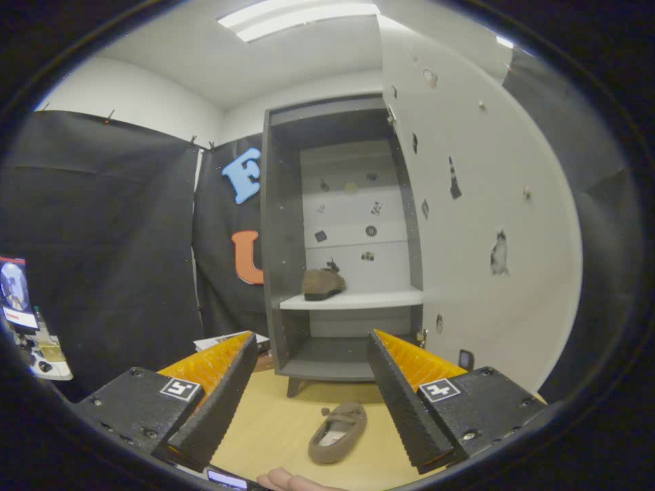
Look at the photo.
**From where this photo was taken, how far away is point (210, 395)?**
59 millimetres

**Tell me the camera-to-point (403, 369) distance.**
88 millimetres

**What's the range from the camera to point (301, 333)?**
587 millimetres

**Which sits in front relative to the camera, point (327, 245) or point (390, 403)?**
point (390, 403)

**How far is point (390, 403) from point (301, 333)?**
560 millimetres

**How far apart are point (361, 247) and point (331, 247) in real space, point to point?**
92 millimetres

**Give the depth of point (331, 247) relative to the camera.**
696 millimetres

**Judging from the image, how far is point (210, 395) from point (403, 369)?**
91 millimetres

